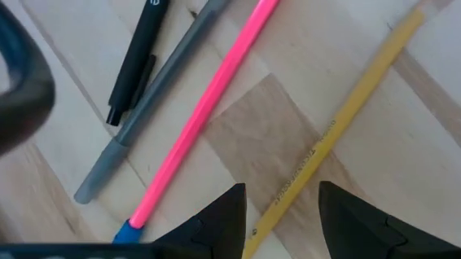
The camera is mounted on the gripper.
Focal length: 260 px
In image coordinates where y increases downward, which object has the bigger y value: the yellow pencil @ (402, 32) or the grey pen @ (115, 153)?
the grey pen
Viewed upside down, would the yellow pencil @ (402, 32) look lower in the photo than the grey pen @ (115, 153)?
yes
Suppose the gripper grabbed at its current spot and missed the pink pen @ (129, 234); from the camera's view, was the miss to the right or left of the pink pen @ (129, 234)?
right
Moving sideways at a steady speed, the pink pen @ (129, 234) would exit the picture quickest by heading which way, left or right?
left
